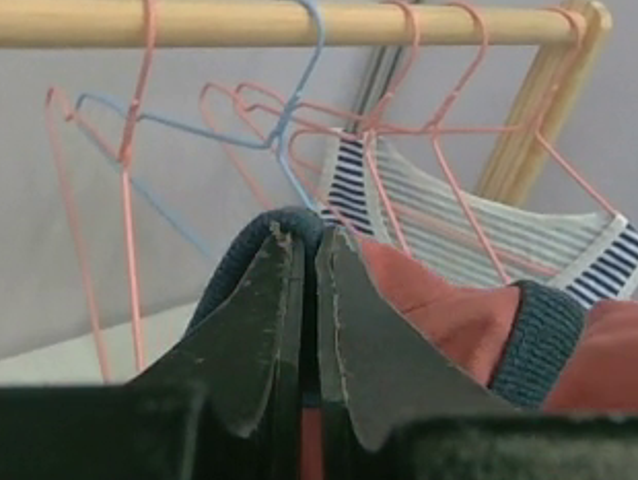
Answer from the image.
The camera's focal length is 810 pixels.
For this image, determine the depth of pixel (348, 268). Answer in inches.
Roughly 4.8 in.

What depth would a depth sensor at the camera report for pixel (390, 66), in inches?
Roughly 41.1 in.

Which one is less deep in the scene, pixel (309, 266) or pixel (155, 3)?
Pixel (309, 266).

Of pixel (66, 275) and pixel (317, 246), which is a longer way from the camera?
Pixel (66, 275).

